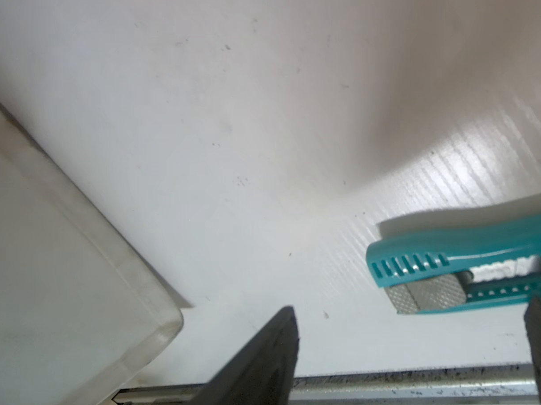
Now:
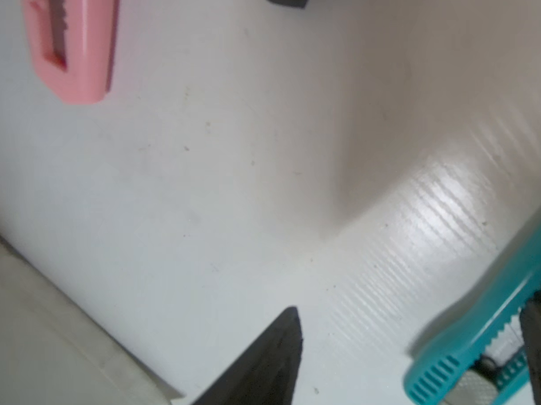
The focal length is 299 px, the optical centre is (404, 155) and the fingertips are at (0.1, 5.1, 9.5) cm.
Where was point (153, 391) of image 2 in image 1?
[164, 297]
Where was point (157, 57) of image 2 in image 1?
out of view
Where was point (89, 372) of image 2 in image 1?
[104, 270]
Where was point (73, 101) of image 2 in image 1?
out of view
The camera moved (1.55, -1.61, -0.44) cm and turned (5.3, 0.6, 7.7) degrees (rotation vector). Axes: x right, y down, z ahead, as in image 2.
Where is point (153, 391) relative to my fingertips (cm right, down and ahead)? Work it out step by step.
Same point in image 1: (164, 297)
Lens distortion: small, but non-square pixels can throw off triangulation
Estimated depth ≈ 22.4 cm
Right of the camera ≈ -18.9 cm
Down from the camera ≈ 16.5 cm
From the fingertips = (right, down, depth) - fingertips = (-18.9, 16.5, 22.4) - (0.1, 5.1, 9.5) = (-19.0, 11.4, 12.9) cm
Would the fingertips close on that exact spot? no
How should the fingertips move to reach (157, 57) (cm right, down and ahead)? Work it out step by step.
Same point in image 1: out of view, so can't triangulate
Estimated depth ≈ 10.8 cm
Right of the camera ≈ -9.0 cm
Down from the camera ≈ -3.3 cm
From the fingertips = (right, down, depth) - fingertips = (-9.0, -3.3, 10.8) - (0.1, 5.1, 9.5) = (-9.1, -8.4, 1.3) cm
Would the fingertips close on that exact spot? no
